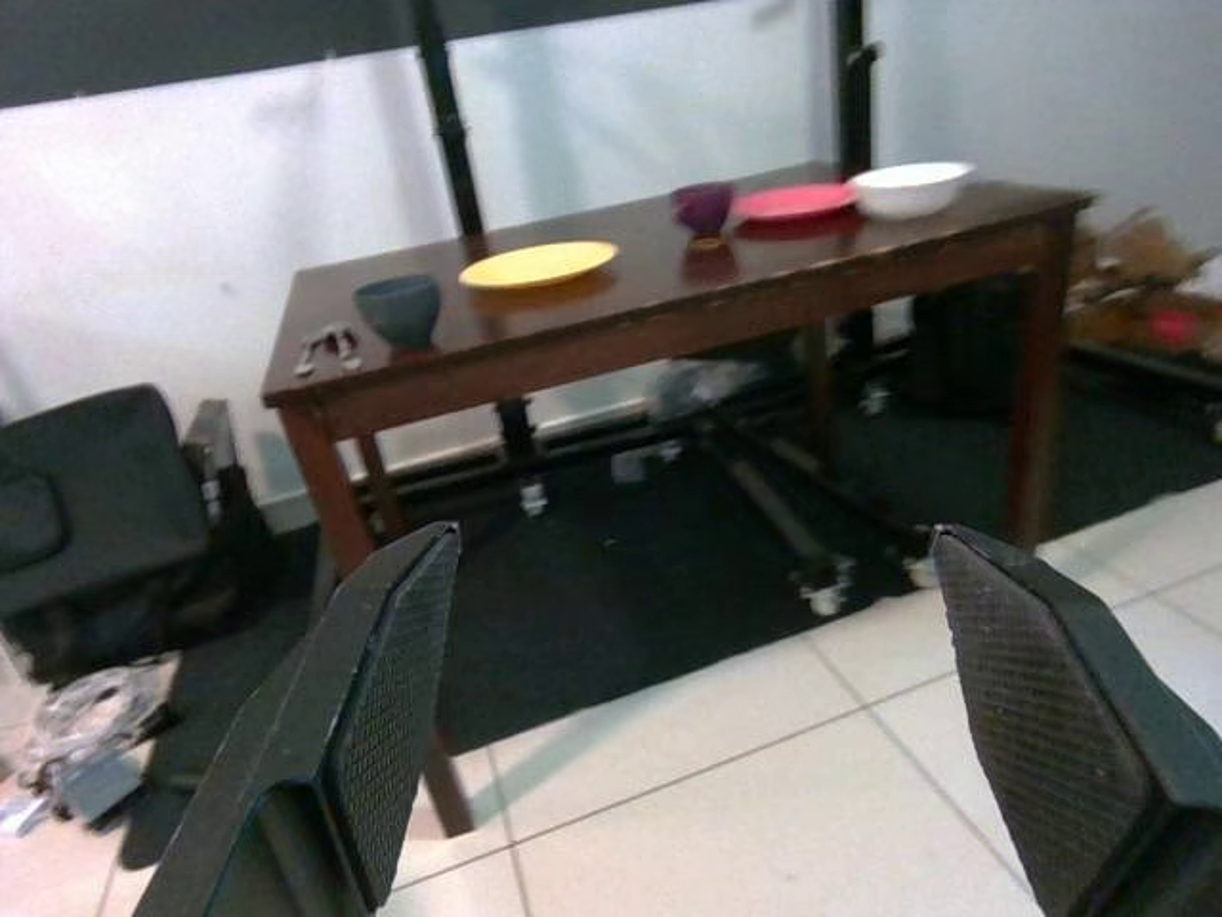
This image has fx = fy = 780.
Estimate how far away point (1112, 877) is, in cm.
7.4
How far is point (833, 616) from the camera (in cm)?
123.5
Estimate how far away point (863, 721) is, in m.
1.034
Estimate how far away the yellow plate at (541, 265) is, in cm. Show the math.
Actual size ≈ 19.6 cm
Opposite edges: (459, 279), (615, 253)
Size in pixels = sqrt((615 - 459)^2 + (279 - 253)^2) = 158 px
Depth = focal length * actual size / size in pixels = 780 * 19.6 / 158 = 96.8 cm
